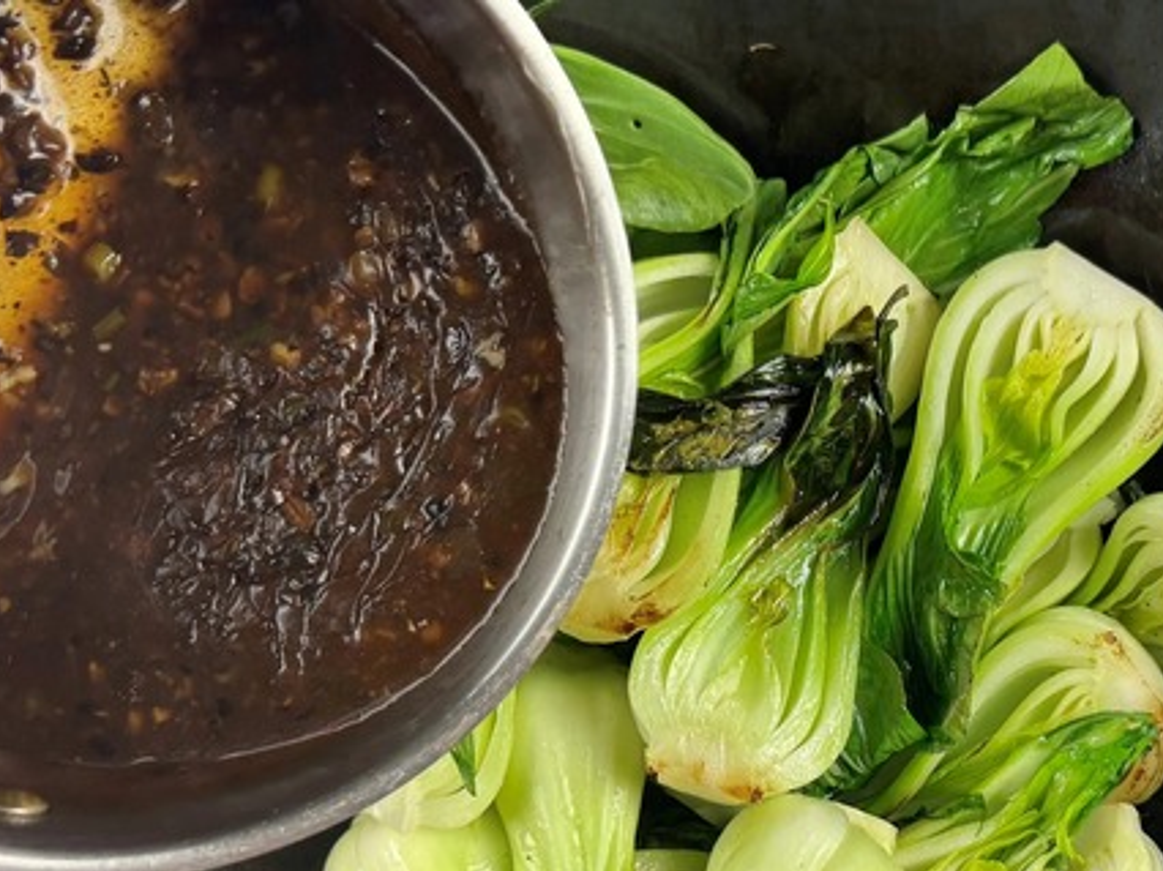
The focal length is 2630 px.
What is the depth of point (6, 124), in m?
0.431
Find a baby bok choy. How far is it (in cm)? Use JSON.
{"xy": [1016, 454], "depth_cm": 52.7}
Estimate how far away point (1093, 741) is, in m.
0.521
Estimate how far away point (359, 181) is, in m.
0.436
